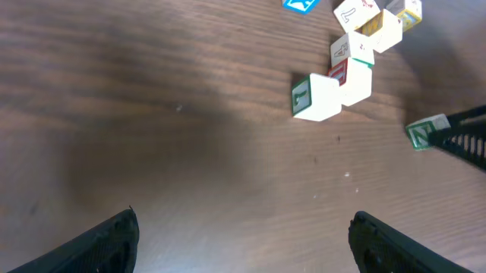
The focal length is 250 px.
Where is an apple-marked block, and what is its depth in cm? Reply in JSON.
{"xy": [351, 72], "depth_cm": 22.6}
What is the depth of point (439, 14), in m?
0.391
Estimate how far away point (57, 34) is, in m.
0.162
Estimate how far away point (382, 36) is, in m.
0.274
